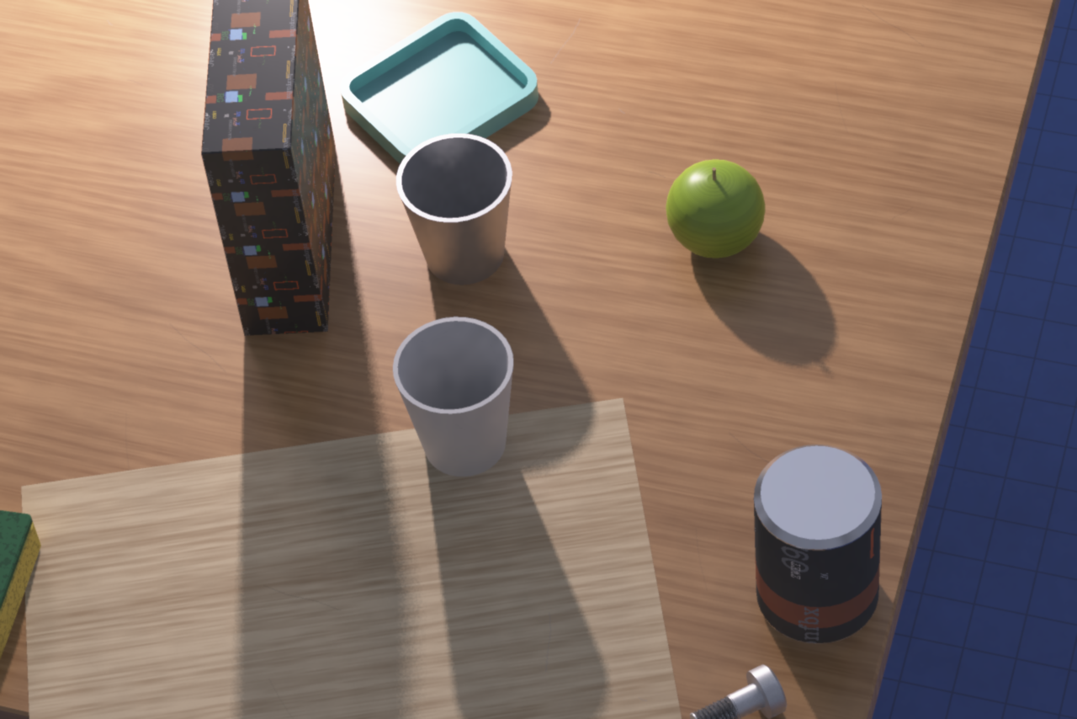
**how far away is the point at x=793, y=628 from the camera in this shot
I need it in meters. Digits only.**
1.86

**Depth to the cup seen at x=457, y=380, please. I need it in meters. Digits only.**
1.97

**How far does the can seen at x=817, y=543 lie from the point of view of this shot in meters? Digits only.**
1.78

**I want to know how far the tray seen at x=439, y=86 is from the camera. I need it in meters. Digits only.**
2.16

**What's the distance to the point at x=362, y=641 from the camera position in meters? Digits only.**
1.89

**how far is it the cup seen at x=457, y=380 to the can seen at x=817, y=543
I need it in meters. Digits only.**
0.30

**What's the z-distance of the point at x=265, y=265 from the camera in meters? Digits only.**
1.98

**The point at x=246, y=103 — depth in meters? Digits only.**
1.92

